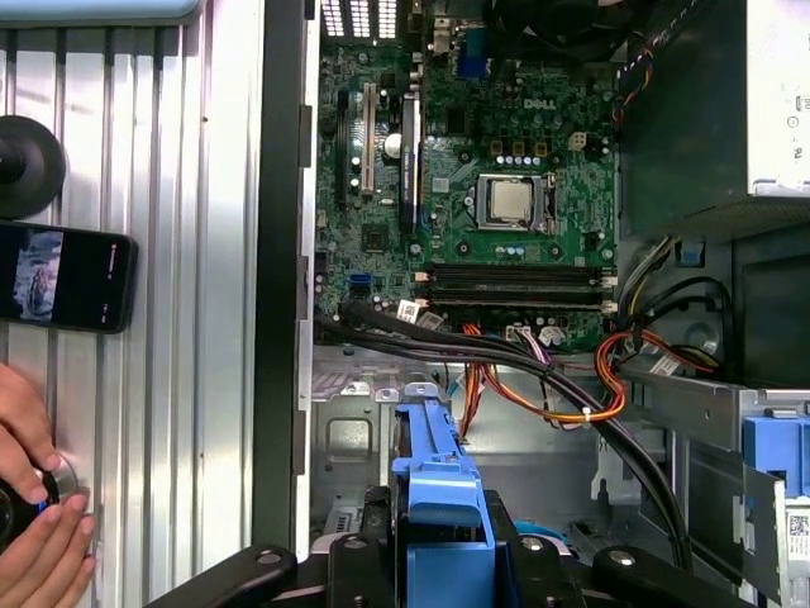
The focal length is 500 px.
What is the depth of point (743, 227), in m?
0.35
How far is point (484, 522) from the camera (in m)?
0.12
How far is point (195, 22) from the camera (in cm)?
41.3
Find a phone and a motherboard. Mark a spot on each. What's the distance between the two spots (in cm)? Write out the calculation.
Phone: at (66, 278), depth ~ 39.5 cm
Motherboard: at (468, 165), depth ~ 40.6 cm
Gap across the image ~ 33.4 cm
Depth gap = 40.6 - 39.5 = 1.1 cm
Straight-line distance = sqrt(gap across the image**2 + depth gap**2) = sqrt(33.4**2 + 1.1**2) = 33.4 cm
